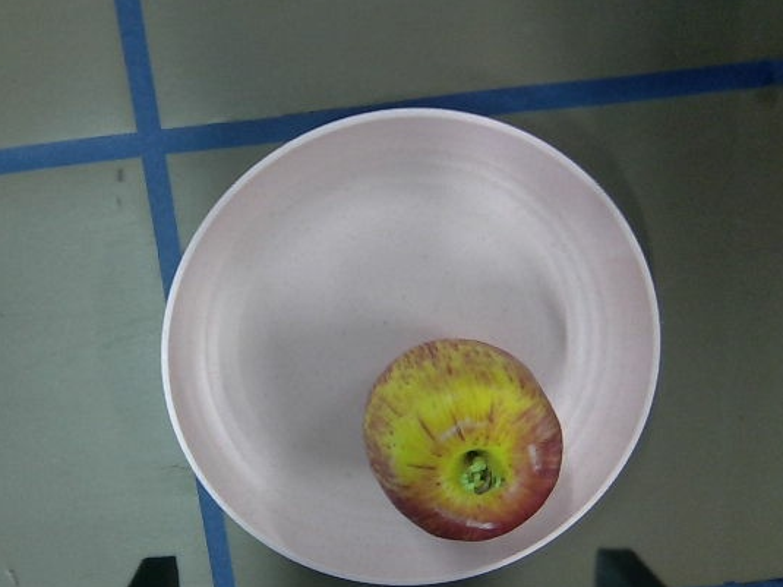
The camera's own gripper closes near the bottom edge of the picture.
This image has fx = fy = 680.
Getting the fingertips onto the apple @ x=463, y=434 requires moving 3.3 cm to the right, 1.4 cm up and 7.0 cm forward.
